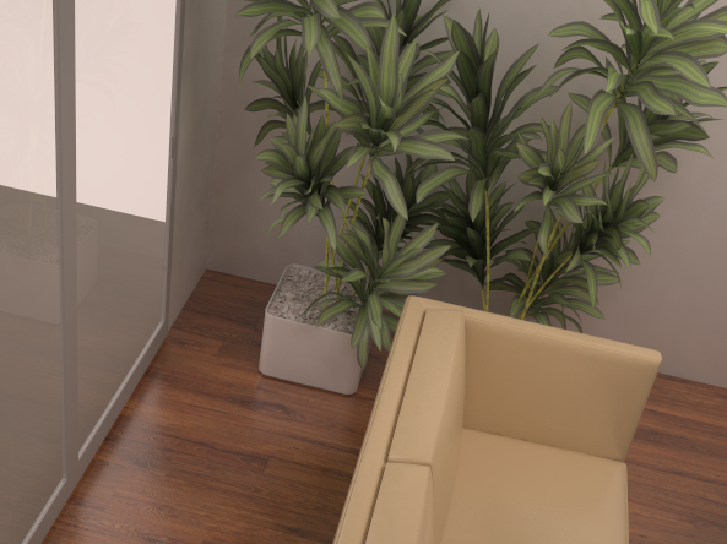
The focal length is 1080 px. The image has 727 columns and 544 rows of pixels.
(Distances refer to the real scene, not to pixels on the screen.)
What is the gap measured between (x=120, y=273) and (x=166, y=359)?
0.80 meters

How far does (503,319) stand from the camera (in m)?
3.66

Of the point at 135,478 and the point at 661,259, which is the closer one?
the point at 135,478

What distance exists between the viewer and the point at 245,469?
3994 millimetres

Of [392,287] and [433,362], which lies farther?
[392,287]

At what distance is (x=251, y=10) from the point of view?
11.7ft

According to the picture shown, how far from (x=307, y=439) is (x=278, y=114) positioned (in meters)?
1.25

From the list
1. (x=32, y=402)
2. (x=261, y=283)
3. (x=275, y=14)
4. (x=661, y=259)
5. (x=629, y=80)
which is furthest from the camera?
(x=261, y=283)

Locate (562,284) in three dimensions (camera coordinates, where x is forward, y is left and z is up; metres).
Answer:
(4.52, -0.81, -0.06)

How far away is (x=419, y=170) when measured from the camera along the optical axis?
4.67 meters

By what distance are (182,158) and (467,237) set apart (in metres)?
1.17

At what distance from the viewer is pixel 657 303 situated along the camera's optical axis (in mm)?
4782

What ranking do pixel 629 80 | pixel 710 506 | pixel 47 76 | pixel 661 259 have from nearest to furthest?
1. pixel 47 76
2. pixel 629 80
3. pixel 710 506
4. pixel 661 259

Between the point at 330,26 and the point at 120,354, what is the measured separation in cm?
141

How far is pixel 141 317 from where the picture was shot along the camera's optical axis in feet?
13.7

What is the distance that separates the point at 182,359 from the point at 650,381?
6.30 feet

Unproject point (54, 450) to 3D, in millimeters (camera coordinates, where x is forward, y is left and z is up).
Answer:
(3464, 1014, -584)

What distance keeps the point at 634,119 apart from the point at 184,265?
2.03 m

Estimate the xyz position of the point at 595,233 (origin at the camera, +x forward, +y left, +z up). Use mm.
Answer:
(3948, -822, 134)

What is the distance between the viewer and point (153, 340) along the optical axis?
4.39 m

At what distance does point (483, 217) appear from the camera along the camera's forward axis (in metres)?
4.31

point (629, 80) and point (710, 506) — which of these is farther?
point (710, 506)

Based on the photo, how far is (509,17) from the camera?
429 centimetres
